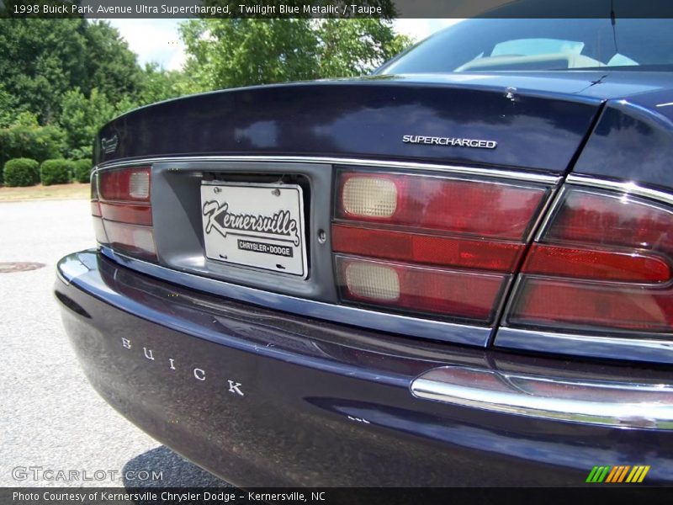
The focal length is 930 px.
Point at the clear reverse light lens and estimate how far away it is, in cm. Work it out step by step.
Pixel: (373, 281)
Edges: (345, 273), (399, 289)
Span in the image = √((399 − 345)² + (289 − 273)²) = 56 px
Actual span ≈ 9.1 cm
Depth = focal length × actual span ÷ span in the image = 930 × 9.1 ÷ 56 = 151.1 cm
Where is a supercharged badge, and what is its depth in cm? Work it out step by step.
Pixel: (449, 141)
Edges: (402, 138), (497, 145)
Span in the image = √((497 − 402)² + (145 − 138)²) = 95 px
Actual span ≈ 14.1 cm
Depth = focal length × actual span ÷ span in the image = 930 × 14.1 ÷ 95 = 138.0 cm
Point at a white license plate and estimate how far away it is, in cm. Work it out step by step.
Pixel: (255, 225)
Edges: (201, 202), (305, 247)
Span in the image = √((305 − 201)² + (247 − 202)²) = 113 px
Actual span ≈ 20.7 cm
Depth = focal length × actual span ÷ span in the image = 930 × 20.7 ÷ 113 = 170.4 cm
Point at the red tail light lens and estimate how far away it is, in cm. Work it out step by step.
Pixel: (431, 241)
Edges: (333, 241), (525, 238)
Span in the image = √((525 − 333)² + (241 − 238)²) = 192 px
Actual span ≈ 29.4 cm
Depth = focal length × actual span ÷ span in the image = 930 × 29.4 ÷ 192 = 142.4 cm
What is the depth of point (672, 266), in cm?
127.9
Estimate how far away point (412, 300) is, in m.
1.473
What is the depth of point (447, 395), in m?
1.327
